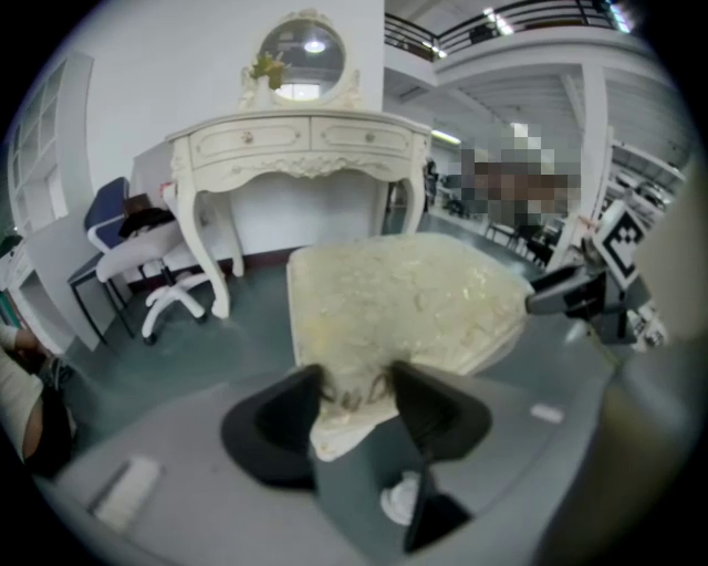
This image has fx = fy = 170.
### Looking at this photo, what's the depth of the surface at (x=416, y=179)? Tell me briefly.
Approximately 59.6 cm.

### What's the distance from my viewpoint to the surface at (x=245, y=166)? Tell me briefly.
39.8 cm.

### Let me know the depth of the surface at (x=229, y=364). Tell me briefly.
Around 47.2 cm.

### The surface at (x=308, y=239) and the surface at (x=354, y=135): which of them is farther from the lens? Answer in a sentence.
The surface at (x=308, y=239) is the more distant one.

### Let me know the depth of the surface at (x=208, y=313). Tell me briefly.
Estimated at 64.9 cm.

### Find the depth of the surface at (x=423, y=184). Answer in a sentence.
It's about 61.4 cm away.

